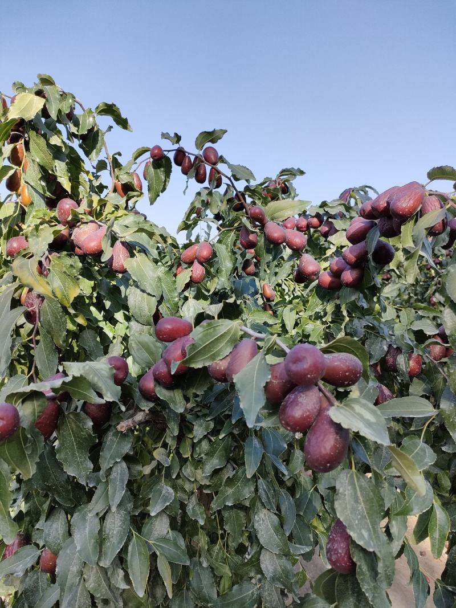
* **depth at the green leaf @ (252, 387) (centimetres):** 28.0
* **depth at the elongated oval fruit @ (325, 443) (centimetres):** 28.3
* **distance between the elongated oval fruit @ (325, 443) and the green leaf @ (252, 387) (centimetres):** 5.5
